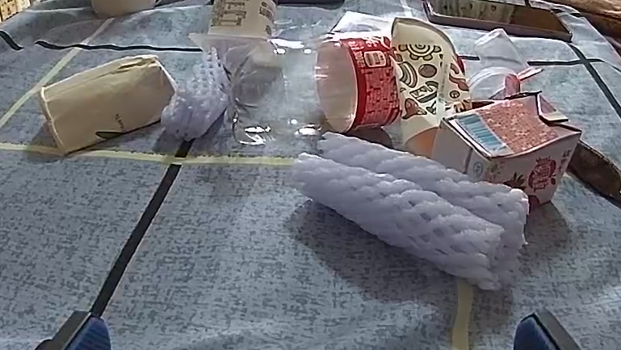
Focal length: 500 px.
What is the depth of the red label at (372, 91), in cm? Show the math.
Real size ~ 5.3 cm
Edges: (365, 35), (377, 125)
Size in the image = sqrt((377 - 365)**2 + (125 - 35)**2) = 91 px
Depth = focal length * real size / size in the image = 500 * 5.3 / 91 = 29.1 cm
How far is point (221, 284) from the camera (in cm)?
20.6
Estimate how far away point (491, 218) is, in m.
0.190
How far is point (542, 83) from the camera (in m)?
0.372
